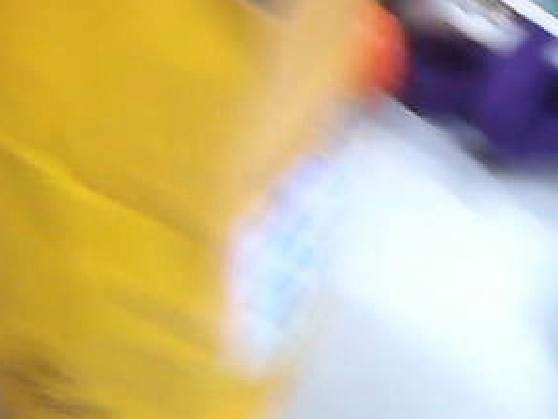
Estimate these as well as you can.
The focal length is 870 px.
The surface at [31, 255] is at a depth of 10.1 in.
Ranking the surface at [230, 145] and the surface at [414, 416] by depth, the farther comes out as the surface at [414, 416].
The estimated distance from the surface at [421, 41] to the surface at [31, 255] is 14.5 in.
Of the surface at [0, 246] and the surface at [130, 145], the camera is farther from the surface at [0, 246].
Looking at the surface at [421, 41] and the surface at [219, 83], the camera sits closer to the surface at [219, 83].
